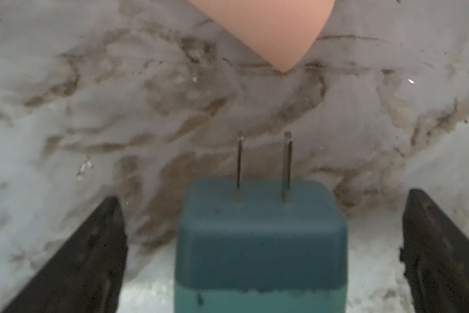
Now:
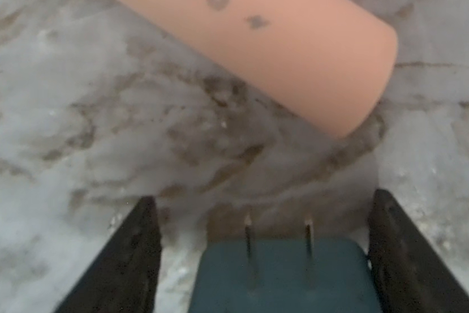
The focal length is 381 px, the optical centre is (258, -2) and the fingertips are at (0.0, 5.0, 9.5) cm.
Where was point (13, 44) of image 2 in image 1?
out of view
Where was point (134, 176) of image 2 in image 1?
[109, 124]
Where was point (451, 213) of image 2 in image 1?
[377, 165]
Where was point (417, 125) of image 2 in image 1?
[351, 87]
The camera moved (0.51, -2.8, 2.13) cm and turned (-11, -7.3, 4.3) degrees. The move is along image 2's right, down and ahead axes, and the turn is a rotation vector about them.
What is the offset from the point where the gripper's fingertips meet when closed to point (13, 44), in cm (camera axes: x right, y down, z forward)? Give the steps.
In image 1: out of view, so can't triangulate
Depth: about 9.5 cm
Right of the camera = (x - centre x) * depth / focal length = (13 - 258) * 9.5 / 381 = -6.1 cm
Down from the camera = (y - centre y) * depth / focal length = (44 - (-2)) * 9.5 / 381 = 1.1 cm
Offset = (right, down, depth) - fingertips = (-6.1, 1.1, 9.5) - (0.0, 5.0, 9.5) = (-6.1, -3.9, 0.0) cm
If I closed now, would that point be between the fingertips? no
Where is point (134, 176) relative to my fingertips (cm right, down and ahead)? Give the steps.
In image 1: (109, 124)
Lens distortion: small
Without the rotation = (109, 124) rotated by (11, 7.3, -4.3) degrees = (174, 52)
Parallax in y = 52 - 176 = -124 px
Pixels from centre = 52 - (-2) = 54 px
Depth = (focal length * move down - pixels from centre * move ahead) / parallax = (381 * (-2.8) - 54 * 2.13) / (-124) = (-1066.8 - 115.02) / (-124) = -1181.82 / (-124) = 9.5 cm
Right of the camera: about -3.1 cm
Down from the camera: about 4.2 cm
Offset = (right, down, depth) - fingertips = (-3.1, 4.2, 9.5) - (0.0, 5.0, 9.5) = (-3.1, -0.8, 0.0) cm
If I closed now, would that point be between the fingertips? maybe
